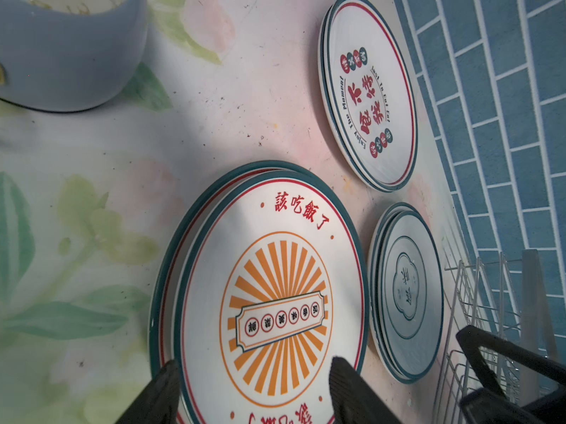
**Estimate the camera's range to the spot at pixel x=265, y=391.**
15.0 centimeters

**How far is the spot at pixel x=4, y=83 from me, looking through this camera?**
8.0 centimeters

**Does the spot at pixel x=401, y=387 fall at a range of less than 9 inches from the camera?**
No

